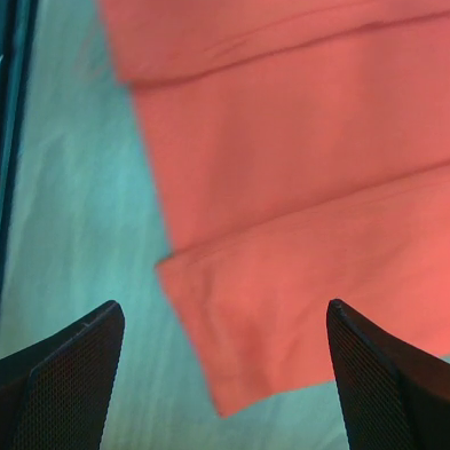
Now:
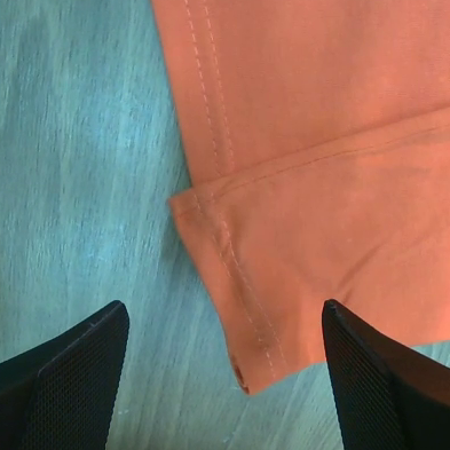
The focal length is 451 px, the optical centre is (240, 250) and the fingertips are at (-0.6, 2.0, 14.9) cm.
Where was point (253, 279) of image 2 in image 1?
[224, 324]
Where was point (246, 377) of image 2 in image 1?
[222, 405]
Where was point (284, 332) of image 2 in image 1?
[251, 366]
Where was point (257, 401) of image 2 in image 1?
[233, 427]
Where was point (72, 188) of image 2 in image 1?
[82, 258]
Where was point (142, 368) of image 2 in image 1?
[138, 401]
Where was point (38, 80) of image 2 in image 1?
[56, 181]
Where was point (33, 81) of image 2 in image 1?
[53, 181]
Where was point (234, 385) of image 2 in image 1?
[213, 414]
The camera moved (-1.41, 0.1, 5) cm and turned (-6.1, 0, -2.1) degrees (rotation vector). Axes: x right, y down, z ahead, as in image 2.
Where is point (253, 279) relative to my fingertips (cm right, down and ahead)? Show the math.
Match in image 1: (224, 324)
Lens distortion: small
Corrected for the turn = (224, 324) rotated by (6.1, 0, 2.1) degrees = (222, 275)
Disparity in x = 222 - 253 = -31 px
Pixels from centre = 222 - 240 = -18 px
Depth = (focal length · move right - pixels from centre · move ahead) / disparity = (451 · (-1.41) - (-18) · 5) / (-31) = (-635.91 - (-90)) / (-31) = -545.91 / (-31) = 17.6 cm
Right of the camera = (x - centre x) · depth / focal length = (253 - 240) · 17.6 / 451 = 0.5 cm
Down from the camera = (y - centre y) · depth / focal length = (279 - 250) · 17.6 / 451 = 1.1 cm
Offset = (right, down, depth) - fingertips = (0.5, 1.1, 17.6) - (-0.6, 2.0, 14.9) = (1.1, -0.9, 2.7) cm
Between the fingers? no
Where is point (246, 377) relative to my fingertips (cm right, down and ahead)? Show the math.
Match in image 1: (222, 405)
Lens distortion: small
Corrected for the turn = (222, 405) rotated by (6.1, 0, 2.1) degrees = (218, 352)
Disparity in x = 218 - 246 = -28 px
Pixels from centre = 218 - 240 = -22 px
Depth = (focal length · move right - pixels from centre · move ahead) / disparity = (451 · (-1.41) - (-22) · 5) / (-28) = (-635.91 - (-110)) / (-28) = -525.91 / (-28) = 18.8 cm
Right of the camera = (x - centre x) · depth / focal length = (246 - 240) · 18.8 / 451 = 0.3 cm
Down from the camera = (y - centre y) · depth / focal length = (377 - 250) · 18.8 / 451 = 5.3 cm
Offset = (right, down, depth) - fingertips = (0.3, 5.3, 18.8) - (-0.6, 2.0, 14.9) = (0.9, 3.3, 3.9) cm
Between the fingers? no
